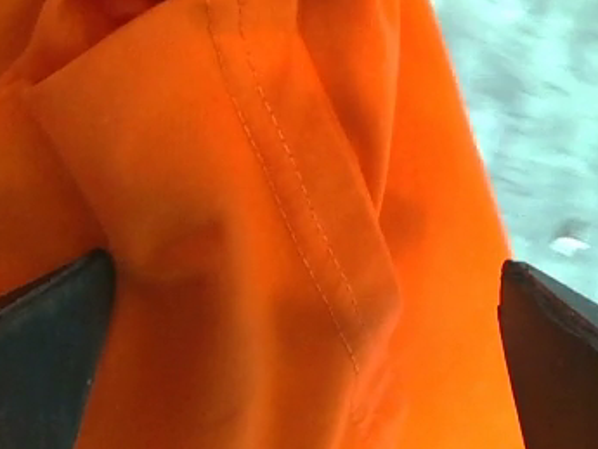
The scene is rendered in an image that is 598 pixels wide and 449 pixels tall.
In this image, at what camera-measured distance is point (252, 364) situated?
15.0cm

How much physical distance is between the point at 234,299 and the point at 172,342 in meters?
0.017

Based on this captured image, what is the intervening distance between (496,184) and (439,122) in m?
0.043

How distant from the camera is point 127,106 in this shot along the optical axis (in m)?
0.129

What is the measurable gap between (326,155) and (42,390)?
73 mm

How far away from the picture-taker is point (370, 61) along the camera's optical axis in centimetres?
15.0

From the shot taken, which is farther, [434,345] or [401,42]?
[434,345]

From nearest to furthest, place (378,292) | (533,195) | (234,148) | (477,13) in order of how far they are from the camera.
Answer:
1. (234,148)
2. (378,292)
3. (477,13)
4. (533,195)

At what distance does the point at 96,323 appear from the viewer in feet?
0.475

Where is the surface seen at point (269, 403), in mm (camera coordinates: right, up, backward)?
(-7, -40, -156)

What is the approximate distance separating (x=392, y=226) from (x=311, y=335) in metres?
0.044

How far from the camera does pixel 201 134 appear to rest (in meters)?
0.135

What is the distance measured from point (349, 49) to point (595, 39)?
114 millimetres

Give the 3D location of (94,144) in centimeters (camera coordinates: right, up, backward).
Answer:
(-3.9, 1.5, -13.1)

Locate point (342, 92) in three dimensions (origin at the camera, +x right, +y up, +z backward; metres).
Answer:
(0.010, 0.030, -0.151)

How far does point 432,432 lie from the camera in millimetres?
209

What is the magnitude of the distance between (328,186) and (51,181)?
5.8cm

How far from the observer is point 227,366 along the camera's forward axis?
0.488 ft

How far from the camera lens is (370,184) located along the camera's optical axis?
159 millimetres

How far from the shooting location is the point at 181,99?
132mm

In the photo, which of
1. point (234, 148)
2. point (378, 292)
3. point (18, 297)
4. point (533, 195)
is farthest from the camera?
point (533, 195)

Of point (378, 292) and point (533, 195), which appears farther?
point (533, 195)
